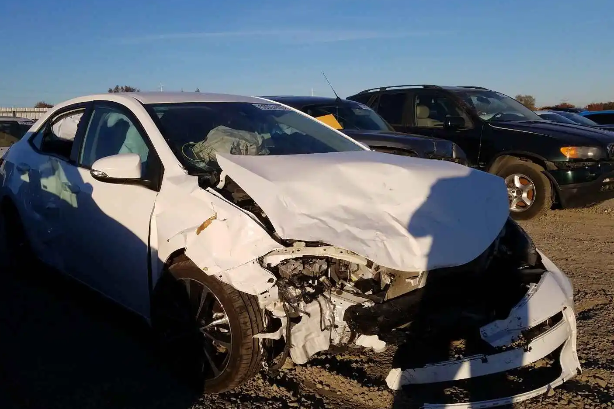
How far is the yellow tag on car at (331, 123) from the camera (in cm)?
737.5
